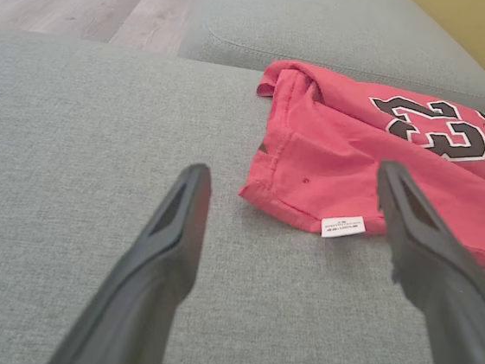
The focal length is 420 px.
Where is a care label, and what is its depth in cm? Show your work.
Location: (339, 226)
Edges: (321, 228), (364, 225)
Span in pixels = √((364 − 321)² + (228 − 225)²) = 43 px
Physical span ≈ 2.6 cm
Depth = focal length × physical span ÷ span in pixels = 420 × 2.6 ÷ 43 = 25.4 cm
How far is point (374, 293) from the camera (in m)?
0.243
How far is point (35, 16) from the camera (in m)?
1.293
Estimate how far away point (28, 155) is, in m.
0.272
